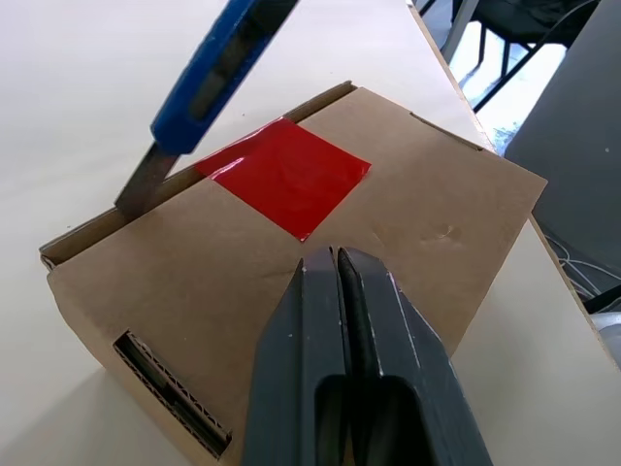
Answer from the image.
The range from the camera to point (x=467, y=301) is 10.9 centimetres.
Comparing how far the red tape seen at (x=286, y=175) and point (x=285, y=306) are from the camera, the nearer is point (x=285, y=306).
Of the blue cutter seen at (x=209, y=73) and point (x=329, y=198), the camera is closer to the blue cutter seen at (x=209, y=73).
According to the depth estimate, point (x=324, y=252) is 10.0 centimetres from the camera.
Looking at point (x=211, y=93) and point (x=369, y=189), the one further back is point (x=369, y=189).
